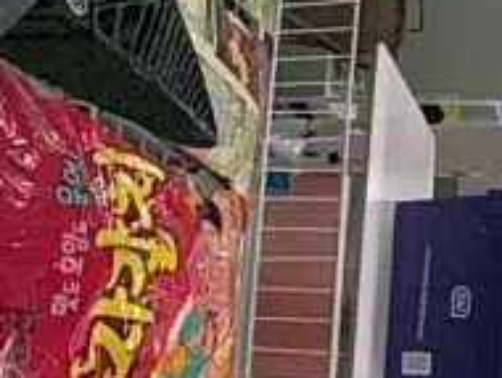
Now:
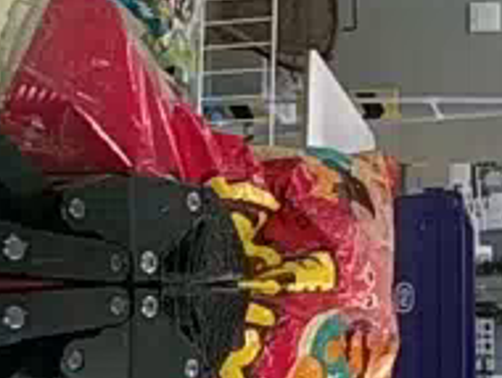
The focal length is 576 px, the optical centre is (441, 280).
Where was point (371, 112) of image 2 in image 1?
[430, 115]
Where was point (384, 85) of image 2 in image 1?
[442, 91]
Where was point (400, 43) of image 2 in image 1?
[464, 48]
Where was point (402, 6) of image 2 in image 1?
[469, 11]
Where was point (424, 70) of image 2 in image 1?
[487, 75]
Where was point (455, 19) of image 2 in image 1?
out of view
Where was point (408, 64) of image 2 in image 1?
[471, 69]
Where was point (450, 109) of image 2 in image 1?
out of view
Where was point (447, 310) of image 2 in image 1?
out of view
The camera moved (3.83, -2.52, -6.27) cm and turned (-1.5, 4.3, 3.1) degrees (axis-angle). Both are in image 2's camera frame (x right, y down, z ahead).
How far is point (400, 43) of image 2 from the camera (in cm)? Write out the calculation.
In image 1: (464, 48)
Lens distortion: small
With the camera's turn undone = (464, 48) rotated by (1.5, -4.3, -3.1) degrees = (408, 30)
Disparity in y = 30 - 43 = -13 px
Pixels from centre = 30 - 280 = -250 px
Depth = (focal length × move down - pixels from centre × move ahead) / disparity = (576 × (-2.52) - (-250) × (-6.27)) / (-13) = (-1451.52 - 1567.5) / (-13) = -3019.02 / (-13) = 232.2 cm
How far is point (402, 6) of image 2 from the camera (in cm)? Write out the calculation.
In image 1: (469, 11)
Lens distortion: small
With the camera's turn undone = (469, 11) rotated by (1.5, -4.3, -3.1) degrees = (411, -8)
Disparity in y = -8 - 6 = -14 px
Pixels from centre = -8 - 280 = -288 px
Depth = (focal length × move down - pixels from centre × move ahead) / disparity = (576 × (-2.52) - (-288) × (-6.27)) / (-14) = (-1451.52 - 1805.76) / (-14) = -3257.28 / (-14) = 232.7 cm
